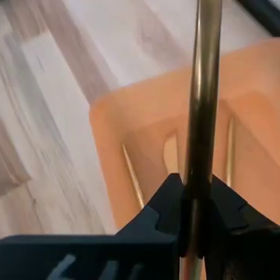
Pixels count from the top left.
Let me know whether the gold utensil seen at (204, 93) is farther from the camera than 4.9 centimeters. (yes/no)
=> yes
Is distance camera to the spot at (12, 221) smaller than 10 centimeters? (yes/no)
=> no
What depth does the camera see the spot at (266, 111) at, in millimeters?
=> The spot at (266, 111) sits about 254 millimeters away.
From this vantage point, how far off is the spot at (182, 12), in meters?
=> It's about 0.324 meters away.
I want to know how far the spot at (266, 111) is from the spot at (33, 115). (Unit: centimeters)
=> Approximately 26.4 centimeters.
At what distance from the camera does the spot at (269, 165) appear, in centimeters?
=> Around 23.6 centimeters.
